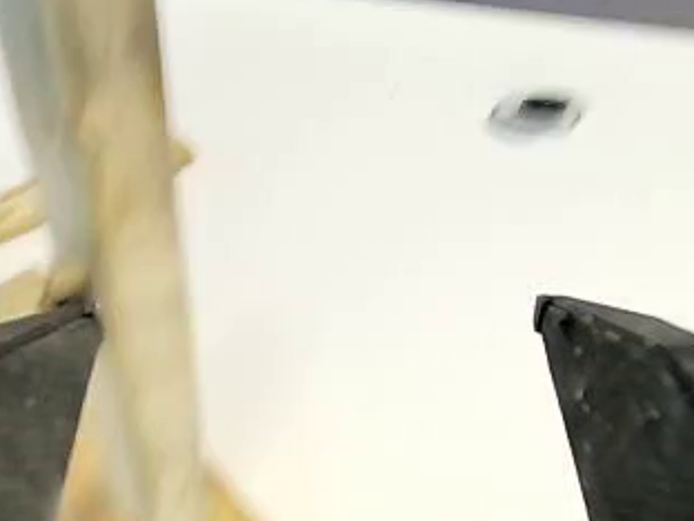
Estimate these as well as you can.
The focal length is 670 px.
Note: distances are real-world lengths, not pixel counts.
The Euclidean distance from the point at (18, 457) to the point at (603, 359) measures 70 millimeters.
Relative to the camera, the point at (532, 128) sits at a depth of 410 millimeters.
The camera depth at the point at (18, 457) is 76 millimeters.
